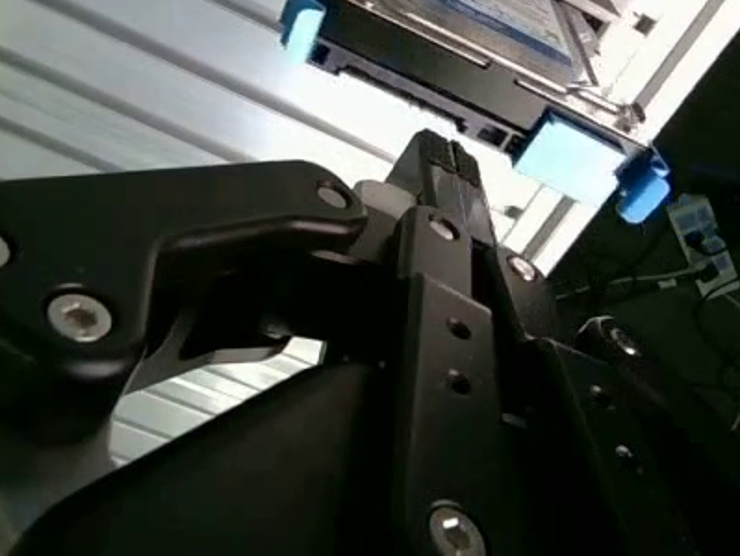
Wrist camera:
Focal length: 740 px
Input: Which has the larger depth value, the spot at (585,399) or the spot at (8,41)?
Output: The spot at (8,41).
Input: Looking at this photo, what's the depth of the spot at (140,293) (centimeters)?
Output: About 7.9 cm.
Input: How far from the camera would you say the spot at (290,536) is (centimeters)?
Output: About 6.8 cm.
